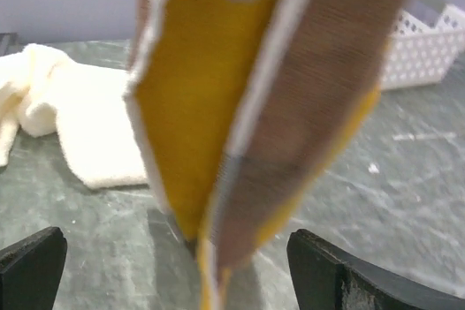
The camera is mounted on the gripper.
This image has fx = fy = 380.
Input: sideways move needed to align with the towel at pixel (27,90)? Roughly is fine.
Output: left by 17 cm
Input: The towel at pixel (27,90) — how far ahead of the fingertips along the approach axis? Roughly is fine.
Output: 27 cm
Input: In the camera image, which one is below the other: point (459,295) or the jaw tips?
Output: point (459,295)
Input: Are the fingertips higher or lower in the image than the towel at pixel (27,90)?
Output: lower
